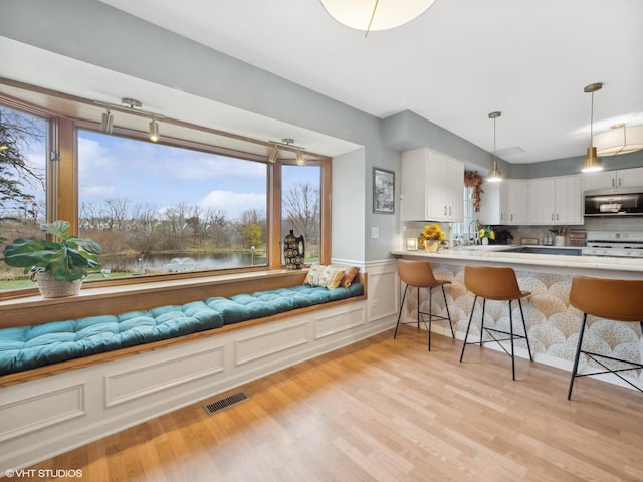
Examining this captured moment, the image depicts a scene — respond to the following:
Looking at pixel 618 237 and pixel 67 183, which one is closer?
pixel 67 183

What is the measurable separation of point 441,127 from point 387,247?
178 centimetres

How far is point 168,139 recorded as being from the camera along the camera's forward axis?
273cm

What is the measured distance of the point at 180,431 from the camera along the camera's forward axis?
1.77 meters

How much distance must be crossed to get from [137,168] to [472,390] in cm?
351

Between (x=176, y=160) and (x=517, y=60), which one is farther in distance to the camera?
(x=176, y=160)

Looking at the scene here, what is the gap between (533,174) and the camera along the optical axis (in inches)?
220

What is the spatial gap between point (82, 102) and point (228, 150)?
1.30 meters

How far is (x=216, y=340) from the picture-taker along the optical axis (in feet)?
7.11

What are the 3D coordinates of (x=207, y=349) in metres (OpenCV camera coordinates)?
(-0.87, 0.83, 2.12)

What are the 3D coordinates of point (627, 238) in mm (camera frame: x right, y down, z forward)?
(5025, -41, 4539)

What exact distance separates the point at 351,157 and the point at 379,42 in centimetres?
143

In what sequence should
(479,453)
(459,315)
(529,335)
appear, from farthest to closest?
(459,315)
(529,335)
(479,453)

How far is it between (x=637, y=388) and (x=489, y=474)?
1774 mm

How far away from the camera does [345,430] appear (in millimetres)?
1764

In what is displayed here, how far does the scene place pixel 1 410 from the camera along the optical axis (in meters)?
1.44

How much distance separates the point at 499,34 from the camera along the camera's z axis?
1.94 m

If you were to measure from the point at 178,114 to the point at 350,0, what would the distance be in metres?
1.73

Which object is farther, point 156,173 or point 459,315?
point 459,315

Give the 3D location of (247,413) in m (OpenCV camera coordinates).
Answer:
(-0.52, 1.21, 1.94)

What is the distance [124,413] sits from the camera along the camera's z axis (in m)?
1.78

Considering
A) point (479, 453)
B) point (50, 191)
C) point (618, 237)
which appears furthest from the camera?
point (618, 237)

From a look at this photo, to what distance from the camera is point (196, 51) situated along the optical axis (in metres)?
2.04
